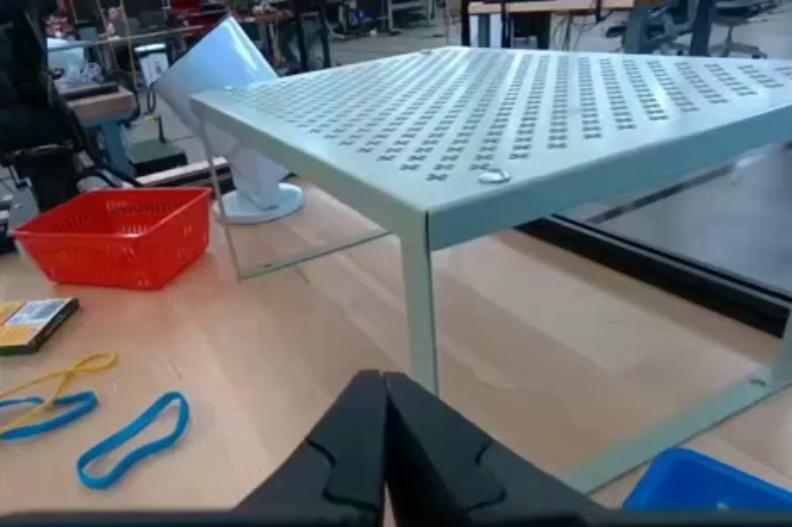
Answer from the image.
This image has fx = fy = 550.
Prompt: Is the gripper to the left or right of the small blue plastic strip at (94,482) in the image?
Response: Right

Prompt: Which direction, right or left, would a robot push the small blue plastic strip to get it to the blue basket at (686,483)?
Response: Right

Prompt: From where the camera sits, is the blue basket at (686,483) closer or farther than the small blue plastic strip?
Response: Closer

